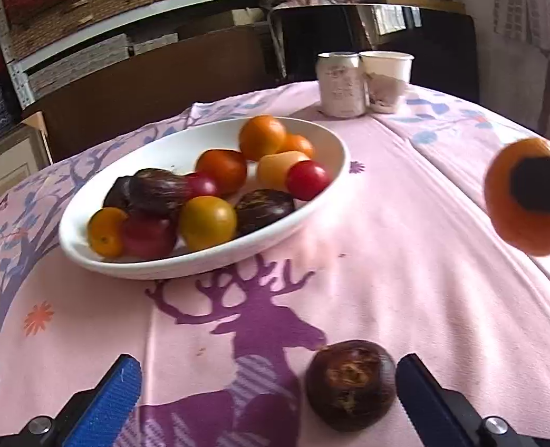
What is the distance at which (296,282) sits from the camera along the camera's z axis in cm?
19.3

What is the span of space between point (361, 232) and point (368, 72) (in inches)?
11.33

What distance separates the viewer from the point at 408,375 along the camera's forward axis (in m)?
0.09

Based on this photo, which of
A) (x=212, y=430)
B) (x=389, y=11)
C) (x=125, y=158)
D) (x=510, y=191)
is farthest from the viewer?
(x=389, y=11)

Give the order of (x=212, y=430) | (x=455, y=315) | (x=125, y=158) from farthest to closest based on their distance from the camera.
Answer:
(x=125, y=158) → (x=455, y=315) → (x=212, y=430)

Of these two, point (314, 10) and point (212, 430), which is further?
point (314, 10)

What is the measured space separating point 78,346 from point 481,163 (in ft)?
1.24

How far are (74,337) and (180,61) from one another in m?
1.07

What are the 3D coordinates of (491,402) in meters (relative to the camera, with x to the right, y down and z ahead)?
(0.102, 0.078, 0.108)

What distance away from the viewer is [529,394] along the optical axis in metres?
0.10

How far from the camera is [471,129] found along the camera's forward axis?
0.34 metres

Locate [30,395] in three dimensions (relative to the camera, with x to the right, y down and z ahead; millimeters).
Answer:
(-157, 102, 140)

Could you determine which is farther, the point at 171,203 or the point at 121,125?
the point at 121,125

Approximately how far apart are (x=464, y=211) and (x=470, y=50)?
142.2cm

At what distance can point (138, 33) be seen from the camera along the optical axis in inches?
41.19

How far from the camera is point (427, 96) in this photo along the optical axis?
1.509ft

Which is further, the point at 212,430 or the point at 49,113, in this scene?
the point at 49,113

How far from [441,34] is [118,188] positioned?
1.44 metres

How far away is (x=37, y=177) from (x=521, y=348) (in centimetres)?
66.9

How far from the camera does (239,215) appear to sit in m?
0.21

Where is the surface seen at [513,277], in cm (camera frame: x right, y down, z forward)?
(15.2, 2.8, 16.4)

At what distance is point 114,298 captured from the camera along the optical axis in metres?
0.20

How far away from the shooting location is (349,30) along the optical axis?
1026mm
